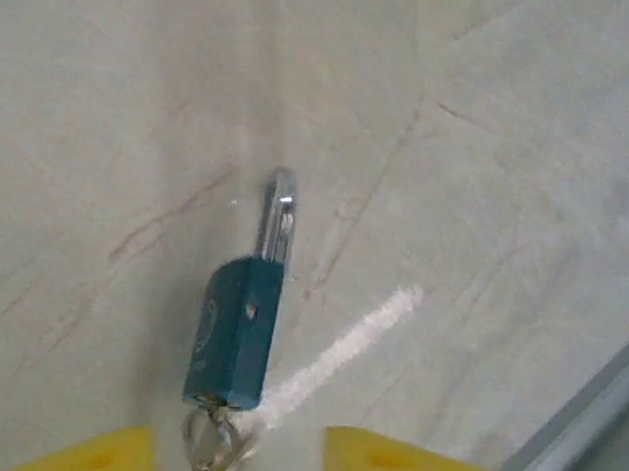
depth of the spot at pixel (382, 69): 6.0in.
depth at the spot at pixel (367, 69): 5.9in.
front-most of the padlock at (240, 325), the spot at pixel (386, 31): The padlock at (240, 325).
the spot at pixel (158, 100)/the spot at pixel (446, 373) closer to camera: The spot at pixel (158, 100).
